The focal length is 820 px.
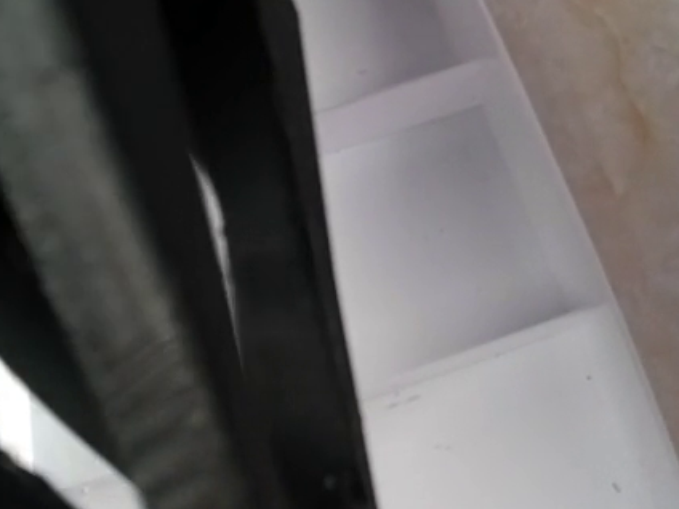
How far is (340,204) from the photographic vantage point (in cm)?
26.3

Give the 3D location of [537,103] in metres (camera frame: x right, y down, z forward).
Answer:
(0.067, -0.051, 0.270)

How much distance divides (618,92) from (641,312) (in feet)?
0.252

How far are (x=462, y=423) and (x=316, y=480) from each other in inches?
6.13

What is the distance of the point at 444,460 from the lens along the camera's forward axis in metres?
0.240

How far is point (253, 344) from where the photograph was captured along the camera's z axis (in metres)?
0.096

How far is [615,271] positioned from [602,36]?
0.085m

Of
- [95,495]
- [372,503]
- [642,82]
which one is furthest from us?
[642,82]

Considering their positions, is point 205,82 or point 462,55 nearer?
point 205,82

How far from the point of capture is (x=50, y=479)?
0.790ft

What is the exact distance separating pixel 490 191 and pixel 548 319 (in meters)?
0.045

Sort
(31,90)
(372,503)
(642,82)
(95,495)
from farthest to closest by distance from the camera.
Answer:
1. (642,82)
2. (95,495)
3. (372,503)
4. (31,90)

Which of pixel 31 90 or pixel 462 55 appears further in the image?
pixel 462 55

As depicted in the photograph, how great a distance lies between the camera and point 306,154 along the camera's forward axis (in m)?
0.100

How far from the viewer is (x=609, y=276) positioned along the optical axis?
10.01 inches

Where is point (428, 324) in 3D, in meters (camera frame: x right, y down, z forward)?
(0.027, 0.022, 0.251)

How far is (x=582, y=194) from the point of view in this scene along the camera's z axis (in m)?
0.262

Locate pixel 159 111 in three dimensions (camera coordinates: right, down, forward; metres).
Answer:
(-0.014, -0.011, 0.061)

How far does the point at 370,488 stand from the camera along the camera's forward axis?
0.313ft

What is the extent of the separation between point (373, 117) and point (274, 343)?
18.4 centimetres

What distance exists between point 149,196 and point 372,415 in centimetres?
19.6

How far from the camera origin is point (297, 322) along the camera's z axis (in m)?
0.094

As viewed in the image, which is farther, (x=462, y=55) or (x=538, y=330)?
(x=462, y=55)
